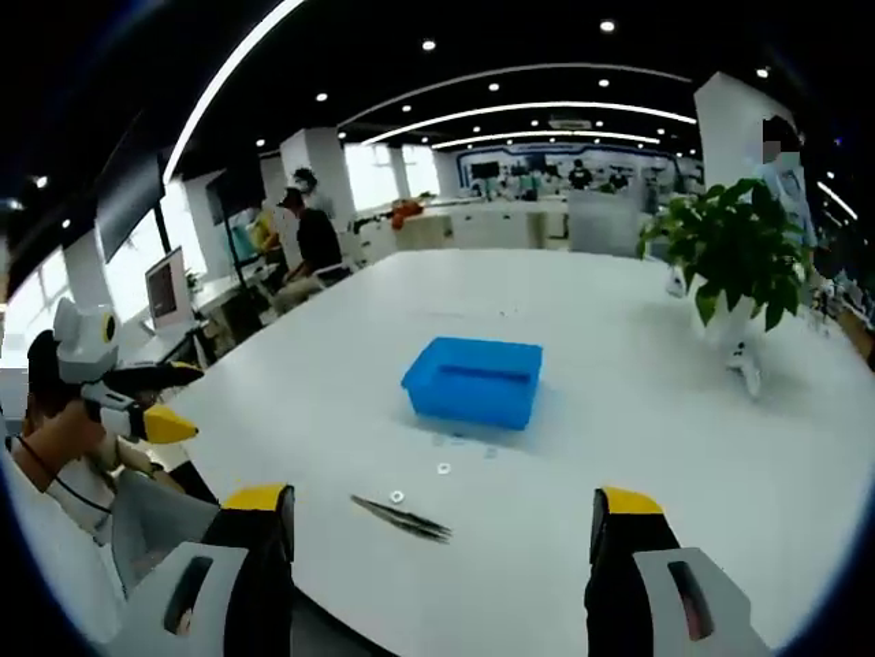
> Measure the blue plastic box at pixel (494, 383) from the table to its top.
0.050 metres
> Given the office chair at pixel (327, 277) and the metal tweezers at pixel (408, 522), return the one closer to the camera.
the metal tweezers
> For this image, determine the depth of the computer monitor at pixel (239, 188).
1.257 metres
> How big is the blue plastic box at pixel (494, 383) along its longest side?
0.181 metres
